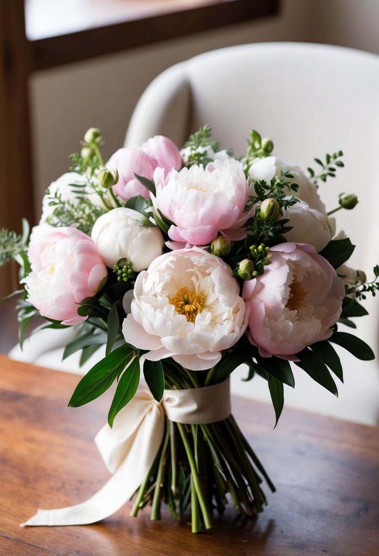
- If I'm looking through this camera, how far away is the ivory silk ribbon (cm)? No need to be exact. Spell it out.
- One hundred five centimetres.
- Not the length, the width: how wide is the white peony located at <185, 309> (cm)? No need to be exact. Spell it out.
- Ten centimetres.
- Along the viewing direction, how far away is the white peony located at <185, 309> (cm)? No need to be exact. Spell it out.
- Eighty-nine centimetres.
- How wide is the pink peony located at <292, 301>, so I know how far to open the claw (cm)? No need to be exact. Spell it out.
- Ten centimetres.
